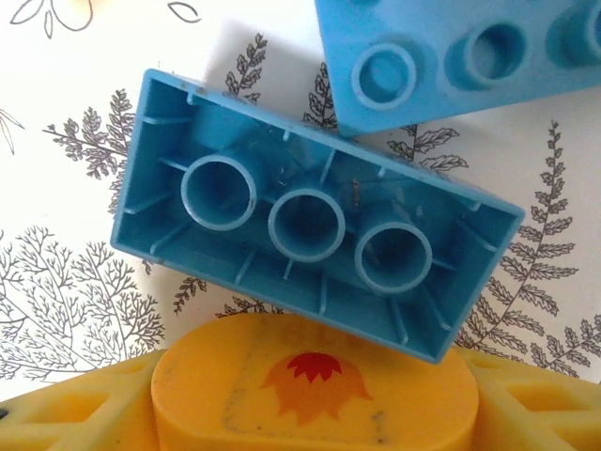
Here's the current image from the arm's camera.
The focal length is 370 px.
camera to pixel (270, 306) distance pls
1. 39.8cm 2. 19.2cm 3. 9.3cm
3
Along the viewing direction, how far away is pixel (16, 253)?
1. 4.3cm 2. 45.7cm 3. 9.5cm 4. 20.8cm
3
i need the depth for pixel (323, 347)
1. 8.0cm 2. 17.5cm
1
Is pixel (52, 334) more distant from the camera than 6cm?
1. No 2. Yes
2
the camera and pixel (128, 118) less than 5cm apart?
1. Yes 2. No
2
